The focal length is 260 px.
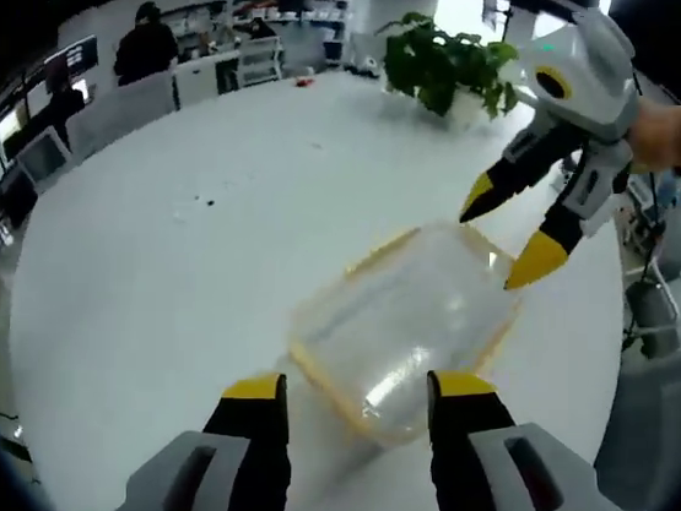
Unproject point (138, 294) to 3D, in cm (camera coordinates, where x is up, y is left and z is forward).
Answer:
(-4.4, 22.8, 22.4)

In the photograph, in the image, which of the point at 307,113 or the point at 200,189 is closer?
the point at 200,189

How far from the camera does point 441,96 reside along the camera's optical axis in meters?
0.485

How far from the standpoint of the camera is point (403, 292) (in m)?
0.249

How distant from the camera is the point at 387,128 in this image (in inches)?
20.15

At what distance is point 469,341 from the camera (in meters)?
0.215

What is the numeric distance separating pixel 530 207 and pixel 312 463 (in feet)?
1.587

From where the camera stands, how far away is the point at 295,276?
255mm

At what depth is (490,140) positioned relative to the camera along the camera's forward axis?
547 mm

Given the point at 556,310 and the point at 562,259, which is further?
the point at 556,310

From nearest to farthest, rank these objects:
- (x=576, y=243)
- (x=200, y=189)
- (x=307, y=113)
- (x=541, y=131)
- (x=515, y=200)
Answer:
1. (x=576, y=243)
2. (x=541, y=131)
3. (x=200, y=189)
4. (x=515, y=200)
5. (x=307, y=113)

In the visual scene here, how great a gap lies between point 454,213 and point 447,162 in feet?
0.511

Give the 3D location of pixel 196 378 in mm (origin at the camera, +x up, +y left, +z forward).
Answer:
(-104, 125, 181)

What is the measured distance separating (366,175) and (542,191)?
38.4 centimetres

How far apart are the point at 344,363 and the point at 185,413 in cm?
14.7

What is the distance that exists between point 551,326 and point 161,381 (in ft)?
1.345

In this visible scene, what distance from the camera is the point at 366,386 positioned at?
0.622 feet

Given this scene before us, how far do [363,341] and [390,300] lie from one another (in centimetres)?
5.0

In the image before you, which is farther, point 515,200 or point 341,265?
point 515,200

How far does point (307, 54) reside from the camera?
1.758 meters

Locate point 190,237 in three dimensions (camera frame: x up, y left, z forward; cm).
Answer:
(2.2, 18.4, 28.1)

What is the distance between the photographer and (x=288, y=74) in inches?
61.93

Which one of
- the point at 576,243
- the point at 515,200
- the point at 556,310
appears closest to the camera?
the point at 576,243
